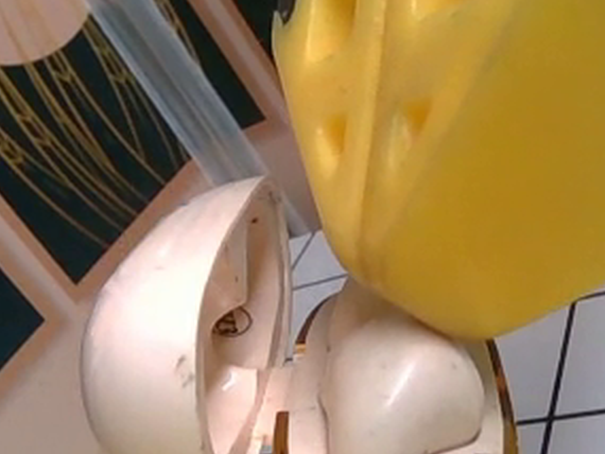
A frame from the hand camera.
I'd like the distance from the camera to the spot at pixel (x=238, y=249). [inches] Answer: 3.3
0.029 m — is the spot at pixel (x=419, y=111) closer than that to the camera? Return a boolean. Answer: false
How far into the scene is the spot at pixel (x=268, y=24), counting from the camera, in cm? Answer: 79.7
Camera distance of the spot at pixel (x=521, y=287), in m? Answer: 0.069
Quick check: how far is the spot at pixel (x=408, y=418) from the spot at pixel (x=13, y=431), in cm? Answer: 63.8
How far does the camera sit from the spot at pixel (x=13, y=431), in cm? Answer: 64.9
